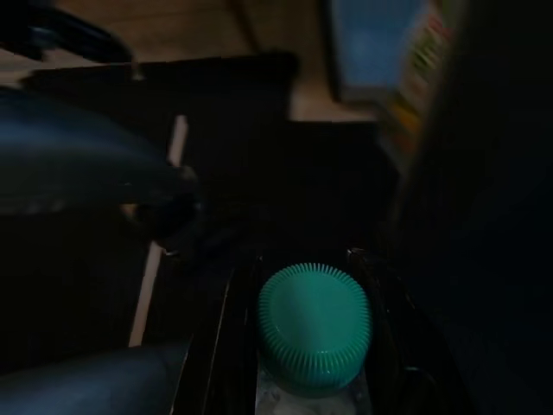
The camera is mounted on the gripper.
(1) What's the camera depth reading for point <422, 61>? Give it in inches. Number only.
Solution: 12
(2) Is the teal cap at pixel <315, 324> out past 7 inches from the camera? Return a boolean.
Solution: False
(3) Which has the lower depth value, point <174, 35> or point <351, 315>?
Solution: point <351, 315>
